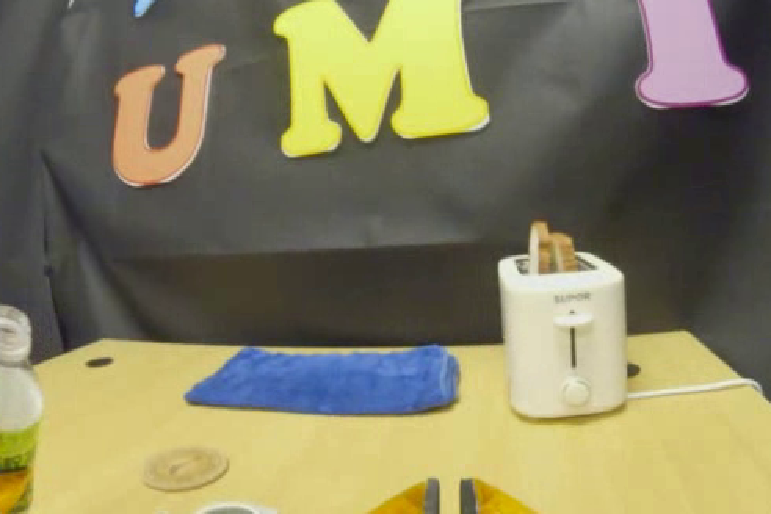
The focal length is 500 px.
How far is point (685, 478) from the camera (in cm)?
34.8
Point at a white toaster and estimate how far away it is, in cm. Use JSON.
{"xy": [560, 307], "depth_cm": 47.5}
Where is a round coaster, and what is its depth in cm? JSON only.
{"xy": [184, 467], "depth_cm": 39.8}
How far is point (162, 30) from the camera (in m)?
0.864
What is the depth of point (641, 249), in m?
0.683
